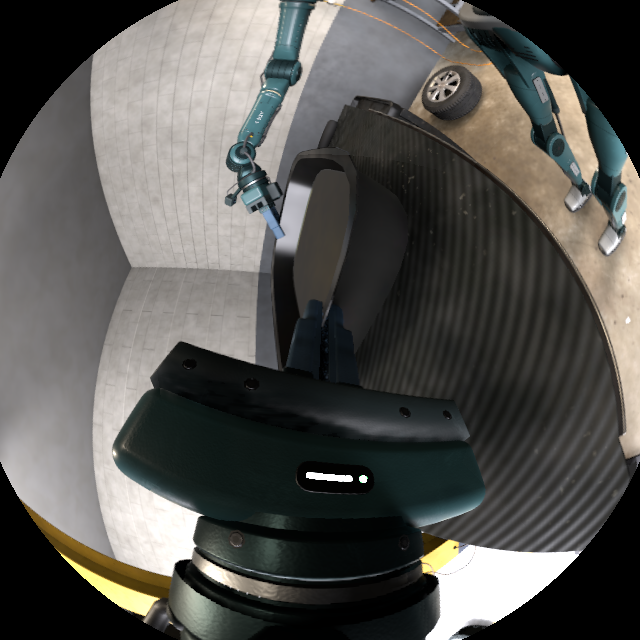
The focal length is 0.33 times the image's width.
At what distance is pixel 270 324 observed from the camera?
121.19 inches

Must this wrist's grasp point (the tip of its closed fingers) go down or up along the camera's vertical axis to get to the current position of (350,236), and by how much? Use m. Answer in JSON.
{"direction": "up", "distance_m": 0.041}

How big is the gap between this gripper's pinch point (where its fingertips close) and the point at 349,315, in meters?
0.028

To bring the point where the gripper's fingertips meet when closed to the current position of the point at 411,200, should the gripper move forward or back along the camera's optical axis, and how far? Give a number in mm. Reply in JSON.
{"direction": "forward", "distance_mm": 19}

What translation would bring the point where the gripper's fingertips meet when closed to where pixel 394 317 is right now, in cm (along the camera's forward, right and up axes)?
(4.7, 7.2, -0.2)

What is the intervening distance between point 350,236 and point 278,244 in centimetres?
41.0

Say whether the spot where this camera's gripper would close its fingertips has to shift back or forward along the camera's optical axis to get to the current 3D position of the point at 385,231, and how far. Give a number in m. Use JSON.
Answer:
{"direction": "back", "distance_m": 0.020}

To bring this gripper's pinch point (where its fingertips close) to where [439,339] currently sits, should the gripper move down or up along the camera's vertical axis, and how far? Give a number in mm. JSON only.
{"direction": "down", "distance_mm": 19}

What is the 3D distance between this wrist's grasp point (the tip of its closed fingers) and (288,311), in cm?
26.5

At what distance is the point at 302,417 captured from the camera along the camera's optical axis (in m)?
0.053

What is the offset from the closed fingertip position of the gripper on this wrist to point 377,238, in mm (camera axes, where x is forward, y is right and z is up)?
(-20, 38, 51)

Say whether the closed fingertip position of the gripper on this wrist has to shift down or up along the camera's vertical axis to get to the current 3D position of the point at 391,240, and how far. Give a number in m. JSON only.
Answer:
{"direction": "up", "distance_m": 0.053}

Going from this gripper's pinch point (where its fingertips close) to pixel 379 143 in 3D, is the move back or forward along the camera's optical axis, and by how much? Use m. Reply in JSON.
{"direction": "forward", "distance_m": 0.061}

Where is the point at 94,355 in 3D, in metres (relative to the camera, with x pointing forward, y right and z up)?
(1.703, -3.165, -0.498)

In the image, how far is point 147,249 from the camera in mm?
2473

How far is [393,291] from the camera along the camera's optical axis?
20.3 cm

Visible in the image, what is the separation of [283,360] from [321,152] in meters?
0.288

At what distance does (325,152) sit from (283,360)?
28.5cm

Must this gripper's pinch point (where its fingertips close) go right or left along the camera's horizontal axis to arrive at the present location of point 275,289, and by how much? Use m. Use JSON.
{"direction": "left", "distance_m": 0.100}

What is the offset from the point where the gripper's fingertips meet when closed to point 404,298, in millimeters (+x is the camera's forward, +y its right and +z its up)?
(34, 78, 16)
